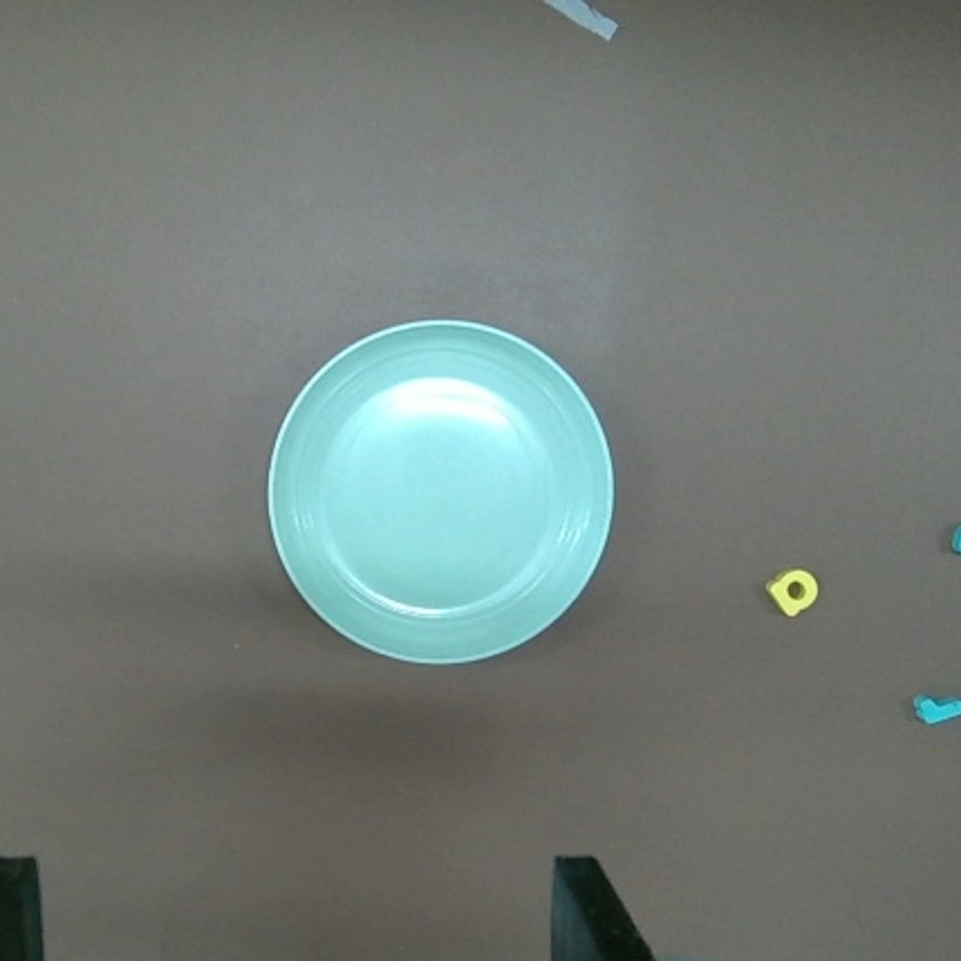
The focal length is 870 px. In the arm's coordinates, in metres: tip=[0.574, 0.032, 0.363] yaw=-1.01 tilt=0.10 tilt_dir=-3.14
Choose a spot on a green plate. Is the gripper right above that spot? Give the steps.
Green plate: at (440, 493)
Where the gripper would land: (367, 548)
Error right in the picture ~ 0.044 m
Error up in the picture ~ 0.032 m
Picture right, in the arm's axes = (cos(yaw), sin(yaw)) = (cos(-1.01), sin(-1.01)) = (0.532, -0.847)
Picture up, in the arm's axes = (-sin(yaw), cos(yaw)) = (0.847, 0.532)
Move = error right * picture right + error up * picture up = 0.044 * (0.532, -0.847) + 0.032 * (0.847, 0.532) = (0.051, -0.020) m
Goal = tip + move = (0.574, 0.032) + (0.051, -0.020) = (0.625, 0.012) m
Distance to move = sqrt(0.051**2 + (-0.020)**2) = 0.055 m
Lined up (within 0.02 m)? 0.055 >= 0.02, so no
